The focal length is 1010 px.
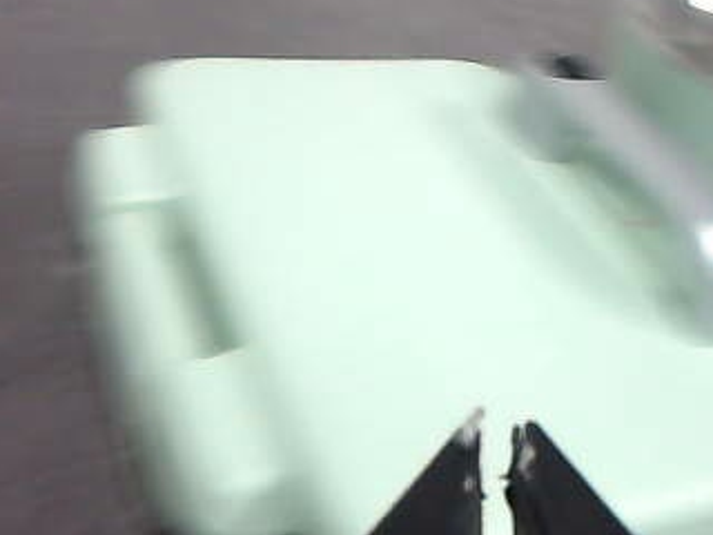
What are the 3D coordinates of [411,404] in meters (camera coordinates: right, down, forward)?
(0.015, 0.037, 0.278)

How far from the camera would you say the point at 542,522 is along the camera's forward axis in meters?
0.095

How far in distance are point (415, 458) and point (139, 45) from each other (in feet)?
1.362

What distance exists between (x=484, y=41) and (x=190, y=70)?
33.3cm

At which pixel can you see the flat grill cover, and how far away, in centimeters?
(373, 239), 33.7 centimeters

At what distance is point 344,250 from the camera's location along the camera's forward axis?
1.085ft

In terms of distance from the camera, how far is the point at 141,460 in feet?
1.095

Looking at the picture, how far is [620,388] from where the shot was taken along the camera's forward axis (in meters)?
0.293

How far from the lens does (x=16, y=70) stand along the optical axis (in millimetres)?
566

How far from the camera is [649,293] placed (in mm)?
329

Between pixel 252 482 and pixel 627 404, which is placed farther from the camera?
pixel 627 404

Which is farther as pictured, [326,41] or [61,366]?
[326,41]

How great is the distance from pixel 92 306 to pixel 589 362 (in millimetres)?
212

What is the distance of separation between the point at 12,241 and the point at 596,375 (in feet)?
0.871

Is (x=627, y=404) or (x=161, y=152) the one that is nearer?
(x=627, y=404)

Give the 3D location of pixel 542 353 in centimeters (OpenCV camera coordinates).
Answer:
(5.6, 2.6, 30.1)

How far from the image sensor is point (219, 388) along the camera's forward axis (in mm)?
287

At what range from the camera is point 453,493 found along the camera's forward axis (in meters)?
0.102
